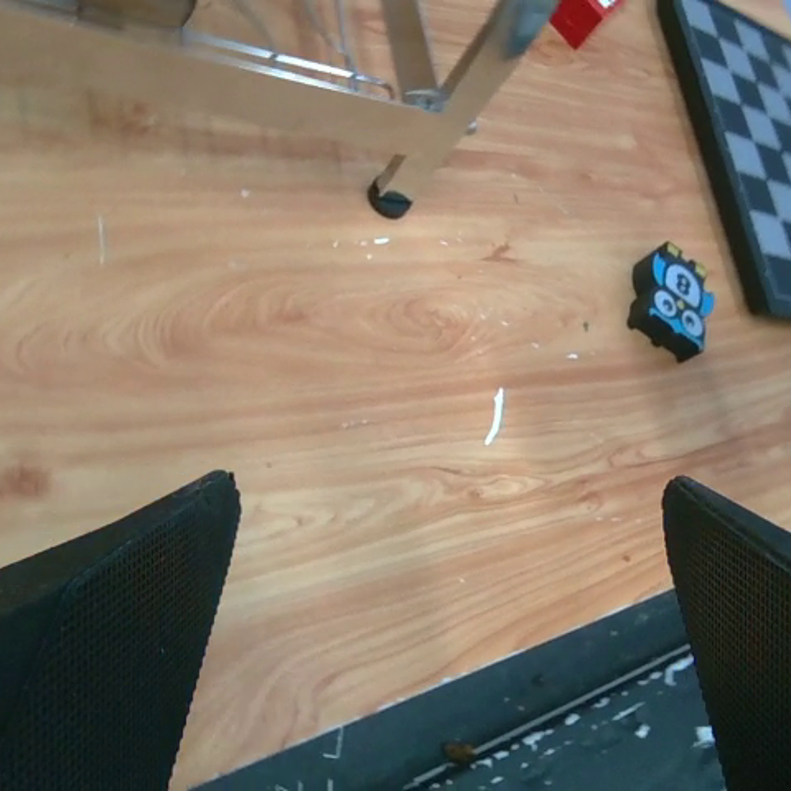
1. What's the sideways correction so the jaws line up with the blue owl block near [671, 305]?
right by 13.2 cm
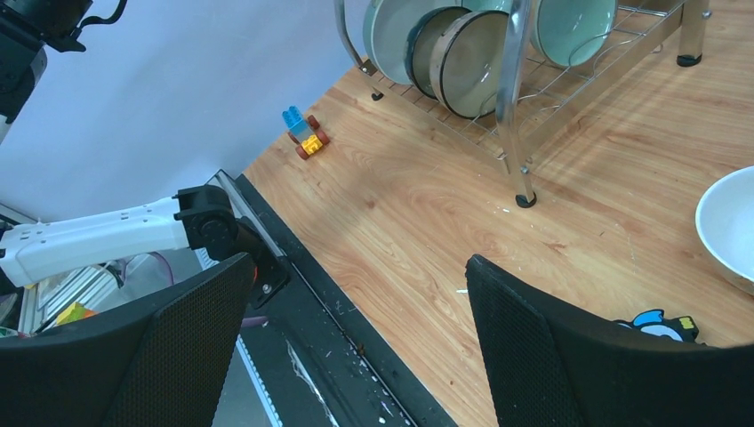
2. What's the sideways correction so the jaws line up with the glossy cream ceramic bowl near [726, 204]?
right by 29.8 cm
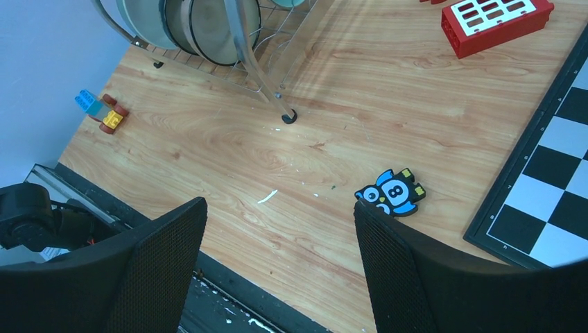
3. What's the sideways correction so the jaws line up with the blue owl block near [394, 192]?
right by 12.3 cm
